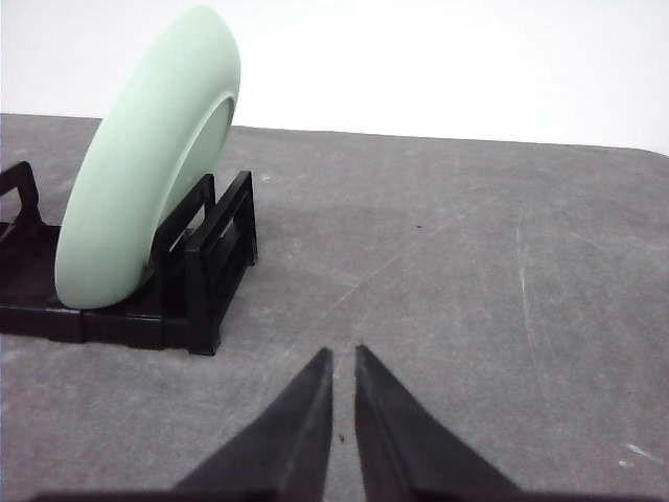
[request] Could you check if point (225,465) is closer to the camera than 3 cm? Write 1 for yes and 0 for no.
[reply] 0
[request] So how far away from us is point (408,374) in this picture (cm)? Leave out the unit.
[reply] 28.9
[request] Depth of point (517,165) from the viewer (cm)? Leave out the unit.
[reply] 61.2
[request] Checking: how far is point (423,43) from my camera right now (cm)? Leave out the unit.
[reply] 64.1
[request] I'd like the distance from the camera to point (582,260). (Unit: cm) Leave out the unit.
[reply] 41.4
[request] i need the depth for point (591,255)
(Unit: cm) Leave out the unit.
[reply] 42.3
